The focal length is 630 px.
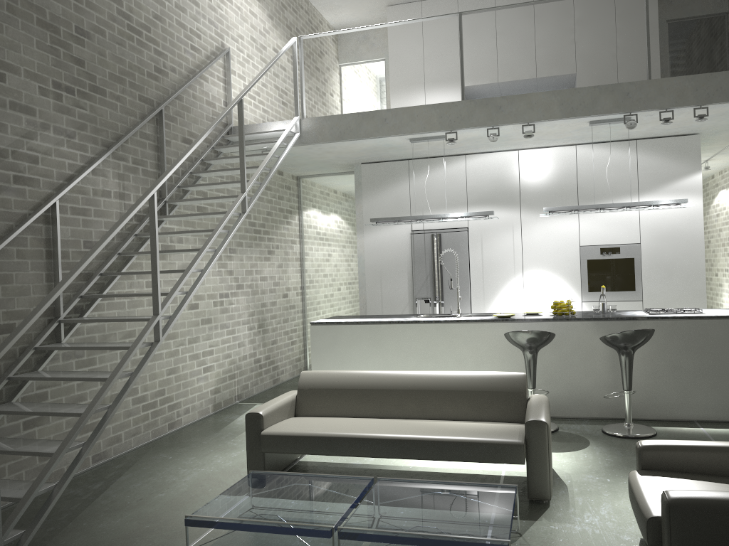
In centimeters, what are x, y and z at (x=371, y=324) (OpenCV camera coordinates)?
(8, 54, 667)

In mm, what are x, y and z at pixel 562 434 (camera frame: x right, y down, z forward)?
(1749, 1427, 5588)

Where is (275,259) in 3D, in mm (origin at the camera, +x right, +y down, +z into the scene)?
(-1226, -192, 8732)

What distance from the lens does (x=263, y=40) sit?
28.2 feet

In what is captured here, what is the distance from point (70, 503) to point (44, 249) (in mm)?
1839

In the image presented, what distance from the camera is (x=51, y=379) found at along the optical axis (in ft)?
13.7

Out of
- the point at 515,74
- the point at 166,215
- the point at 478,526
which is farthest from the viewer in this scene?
the point at 515,74

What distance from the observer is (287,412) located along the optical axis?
488 cm

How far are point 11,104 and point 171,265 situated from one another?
2.22 meters

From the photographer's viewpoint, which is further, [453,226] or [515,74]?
[515,74]

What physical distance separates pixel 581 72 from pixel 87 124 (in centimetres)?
757

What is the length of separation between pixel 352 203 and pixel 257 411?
5.31m

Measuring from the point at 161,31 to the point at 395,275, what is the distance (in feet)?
13.5

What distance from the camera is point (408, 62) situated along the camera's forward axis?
10.6 meters

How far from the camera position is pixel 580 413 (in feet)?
20.0

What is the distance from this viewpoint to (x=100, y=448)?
5.22 m

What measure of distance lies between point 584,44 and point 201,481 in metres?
8.62

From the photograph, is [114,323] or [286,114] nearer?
[114,323]

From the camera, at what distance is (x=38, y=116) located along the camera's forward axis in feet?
15.4

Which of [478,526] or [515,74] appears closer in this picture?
[478,526]

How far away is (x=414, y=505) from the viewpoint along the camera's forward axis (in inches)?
131

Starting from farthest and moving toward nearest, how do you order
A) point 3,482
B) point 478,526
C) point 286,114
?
point 286,114 > point 3,482 > point 478,526

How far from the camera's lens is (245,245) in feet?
25.8
